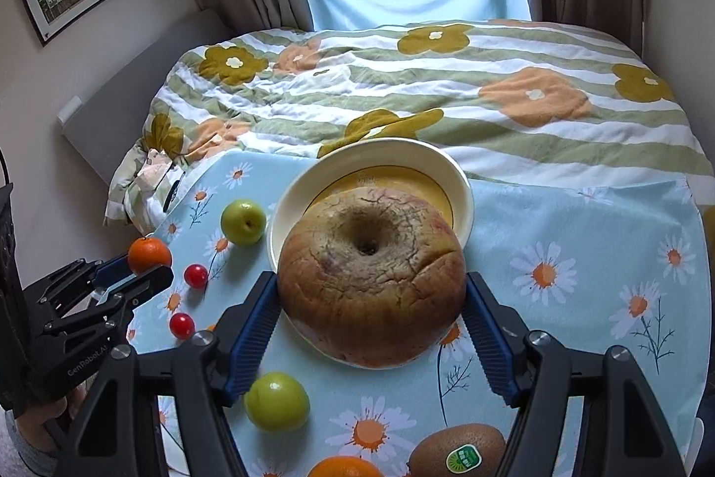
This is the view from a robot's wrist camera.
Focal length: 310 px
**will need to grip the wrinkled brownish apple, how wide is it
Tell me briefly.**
Something like 6.4 cm.

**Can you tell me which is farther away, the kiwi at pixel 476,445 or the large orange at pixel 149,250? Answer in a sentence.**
The large orange is the farther one.

